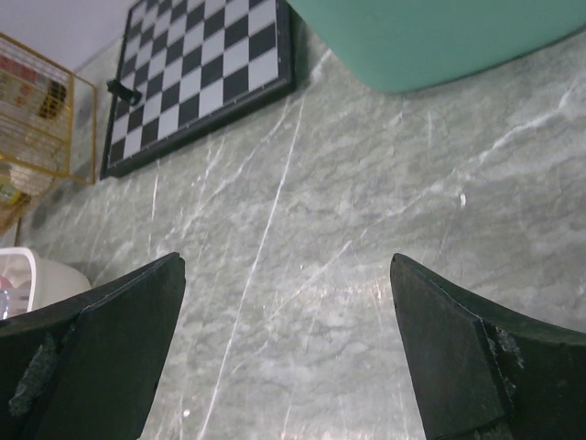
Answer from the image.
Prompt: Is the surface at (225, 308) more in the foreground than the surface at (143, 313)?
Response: Nope

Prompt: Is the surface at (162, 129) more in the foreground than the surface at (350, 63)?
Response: Nope

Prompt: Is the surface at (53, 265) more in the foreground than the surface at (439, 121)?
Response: Nope

